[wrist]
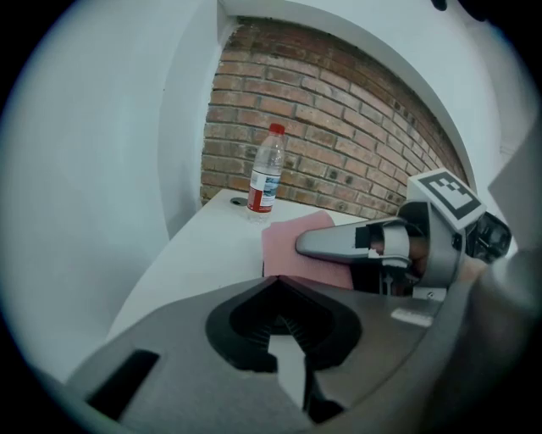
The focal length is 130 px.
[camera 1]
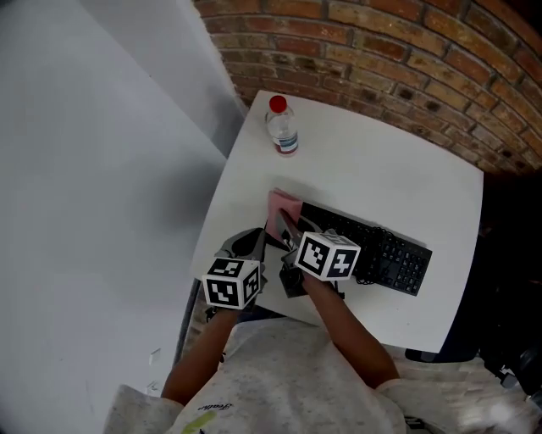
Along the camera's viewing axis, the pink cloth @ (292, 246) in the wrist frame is 144 millimeters out.
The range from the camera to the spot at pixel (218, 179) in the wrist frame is 462 millimeters.
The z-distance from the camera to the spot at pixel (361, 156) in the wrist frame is 438 millimeters.
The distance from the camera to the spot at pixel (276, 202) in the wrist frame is 479 millimeters.
